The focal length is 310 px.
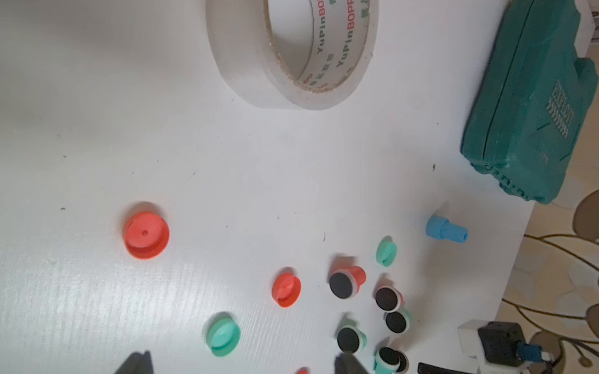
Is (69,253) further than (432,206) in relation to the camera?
No

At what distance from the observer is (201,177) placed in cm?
19.1

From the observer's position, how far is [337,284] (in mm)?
294

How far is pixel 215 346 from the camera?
0.733 feet

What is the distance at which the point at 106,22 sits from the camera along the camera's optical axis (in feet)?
0.46

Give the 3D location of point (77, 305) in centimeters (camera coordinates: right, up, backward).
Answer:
(-12.5, -6.3, -15.3)

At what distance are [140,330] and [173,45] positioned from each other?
16.5 centimetres

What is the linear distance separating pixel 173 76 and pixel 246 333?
0.624 ft

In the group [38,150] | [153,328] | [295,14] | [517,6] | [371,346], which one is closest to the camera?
[38,150]

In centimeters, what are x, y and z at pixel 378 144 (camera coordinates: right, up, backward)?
(7.1, 3.7, -31.2)

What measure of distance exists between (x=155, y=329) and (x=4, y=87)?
153mm

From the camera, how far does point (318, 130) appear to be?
0.26 metres

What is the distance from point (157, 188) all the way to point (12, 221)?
7.2 centimetres

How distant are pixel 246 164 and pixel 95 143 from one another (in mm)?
97

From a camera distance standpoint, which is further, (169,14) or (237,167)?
(237,167)

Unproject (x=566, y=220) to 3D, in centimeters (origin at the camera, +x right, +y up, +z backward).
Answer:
(52.2, -6.5, -72.8)

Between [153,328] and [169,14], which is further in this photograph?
[153,328]

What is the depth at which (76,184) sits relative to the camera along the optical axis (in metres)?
0.14

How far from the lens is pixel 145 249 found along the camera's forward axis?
17.2 cm

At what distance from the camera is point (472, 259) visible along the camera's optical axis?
54.1cm

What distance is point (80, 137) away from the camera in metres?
0.14

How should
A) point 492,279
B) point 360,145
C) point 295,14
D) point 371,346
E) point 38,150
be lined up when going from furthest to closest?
point 492,279, point 371,346, point 360,145, point 295,14, point 38,150
